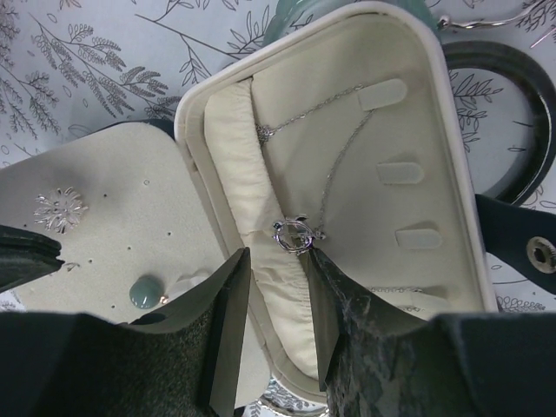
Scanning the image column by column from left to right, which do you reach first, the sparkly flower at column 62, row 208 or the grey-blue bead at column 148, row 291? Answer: The sparkly flower
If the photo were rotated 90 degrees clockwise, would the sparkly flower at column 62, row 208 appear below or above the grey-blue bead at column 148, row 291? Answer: Above
